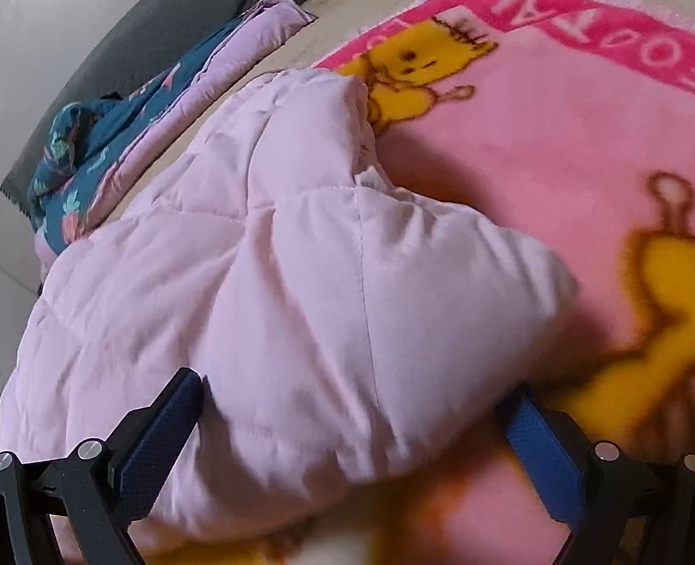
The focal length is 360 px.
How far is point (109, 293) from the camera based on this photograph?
0.447ft

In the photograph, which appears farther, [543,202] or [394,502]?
[543,202]

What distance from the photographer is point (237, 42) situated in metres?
0.866

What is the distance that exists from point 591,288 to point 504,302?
59mm

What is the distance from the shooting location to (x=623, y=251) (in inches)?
4.24

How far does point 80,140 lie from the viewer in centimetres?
104.5

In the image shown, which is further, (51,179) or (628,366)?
(51,179)

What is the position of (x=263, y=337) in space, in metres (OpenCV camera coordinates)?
(-0.023, 0.015, 0.095)

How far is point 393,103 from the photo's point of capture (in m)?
0.277

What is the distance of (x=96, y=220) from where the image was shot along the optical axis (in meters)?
0.992

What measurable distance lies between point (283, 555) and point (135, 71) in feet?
6.408

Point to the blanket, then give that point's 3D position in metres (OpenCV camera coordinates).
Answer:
[586, 135], at (0.125, -0.076, 0.146)

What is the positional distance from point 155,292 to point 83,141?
1.444 metres

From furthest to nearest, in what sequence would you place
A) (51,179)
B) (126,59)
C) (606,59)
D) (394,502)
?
(126,59), (51,179), (606,59), (394,502)

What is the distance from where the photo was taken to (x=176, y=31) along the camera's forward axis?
128.2cm

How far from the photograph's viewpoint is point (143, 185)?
852mm

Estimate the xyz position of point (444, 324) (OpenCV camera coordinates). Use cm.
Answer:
(2.2, 1.0, 8.2)

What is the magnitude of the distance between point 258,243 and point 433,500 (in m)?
0.107

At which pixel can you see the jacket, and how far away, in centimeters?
(291, 311), 9.5 centimeters
